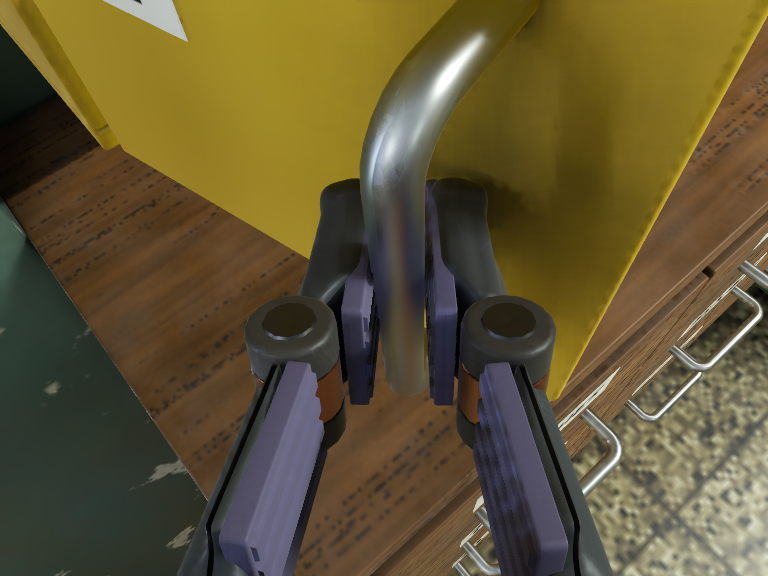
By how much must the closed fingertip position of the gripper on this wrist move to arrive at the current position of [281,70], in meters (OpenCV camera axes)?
(-0.029, -0.047, 0.020)

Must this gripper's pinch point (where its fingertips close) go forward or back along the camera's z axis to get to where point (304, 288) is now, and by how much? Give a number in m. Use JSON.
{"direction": "back", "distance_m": 0.024}

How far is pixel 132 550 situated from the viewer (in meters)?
0.854

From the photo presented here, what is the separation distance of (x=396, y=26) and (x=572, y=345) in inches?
3.82

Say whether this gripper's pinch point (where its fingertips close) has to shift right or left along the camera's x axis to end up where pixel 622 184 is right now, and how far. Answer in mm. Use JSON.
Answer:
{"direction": "right", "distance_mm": 40}

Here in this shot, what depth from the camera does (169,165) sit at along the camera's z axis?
0.836 ft

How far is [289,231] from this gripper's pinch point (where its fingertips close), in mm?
105

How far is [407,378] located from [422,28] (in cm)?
7.9

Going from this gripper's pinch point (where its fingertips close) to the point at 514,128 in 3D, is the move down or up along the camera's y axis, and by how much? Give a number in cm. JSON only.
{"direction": "up", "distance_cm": 2.5}

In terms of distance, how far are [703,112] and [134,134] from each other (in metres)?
0.214

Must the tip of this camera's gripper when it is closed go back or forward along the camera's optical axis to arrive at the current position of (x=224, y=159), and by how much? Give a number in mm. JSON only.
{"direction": "forward", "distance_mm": 82}

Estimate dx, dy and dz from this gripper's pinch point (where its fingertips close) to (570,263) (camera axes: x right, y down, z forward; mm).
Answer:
(38, 0, 10)

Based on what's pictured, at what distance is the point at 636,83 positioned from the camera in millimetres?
100

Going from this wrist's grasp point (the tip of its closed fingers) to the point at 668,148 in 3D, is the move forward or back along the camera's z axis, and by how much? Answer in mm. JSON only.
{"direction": "back", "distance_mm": 30}

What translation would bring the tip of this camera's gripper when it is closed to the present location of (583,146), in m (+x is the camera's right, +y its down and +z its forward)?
(0.032, -0.020, -0.020)

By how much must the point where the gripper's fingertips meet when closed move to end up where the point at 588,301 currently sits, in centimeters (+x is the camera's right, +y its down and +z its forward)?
(4.5, 0.8, 1.8)

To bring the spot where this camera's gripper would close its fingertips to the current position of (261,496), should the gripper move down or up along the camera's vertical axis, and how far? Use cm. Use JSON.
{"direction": "down", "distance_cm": 3.1}

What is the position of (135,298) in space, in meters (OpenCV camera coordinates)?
(-0.146, 0.006, 0.380)

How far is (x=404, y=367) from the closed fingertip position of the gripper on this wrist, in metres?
0.027

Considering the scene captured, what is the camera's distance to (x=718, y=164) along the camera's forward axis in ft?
1.329
